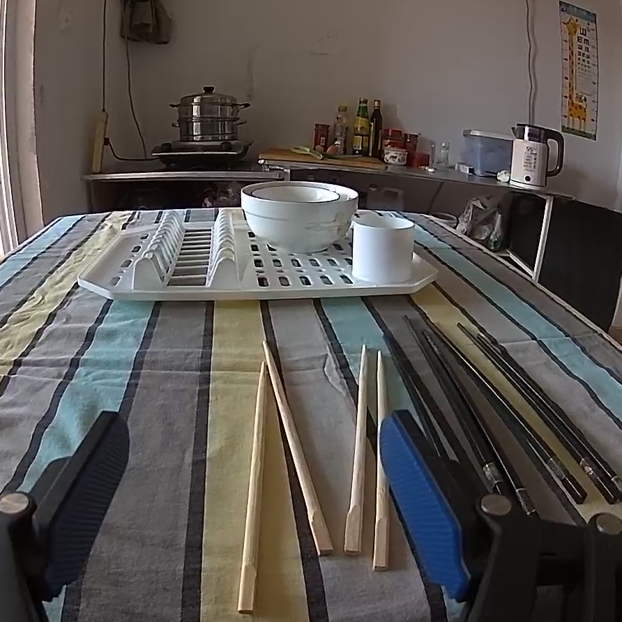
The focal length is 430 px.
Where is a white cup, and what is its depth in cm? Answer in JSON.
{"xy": [380, 238], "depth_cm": 42.4}
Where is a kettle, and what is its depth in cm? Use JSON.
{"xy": [531, 140], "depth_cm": 122.7}
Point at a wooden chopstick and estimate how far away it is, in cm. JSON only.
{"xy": [318, 524], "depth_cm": 18.3}
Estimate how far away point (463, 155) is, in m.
1.630
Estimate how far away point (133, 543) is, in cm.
17.1
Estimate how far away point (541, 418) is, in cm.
24.8
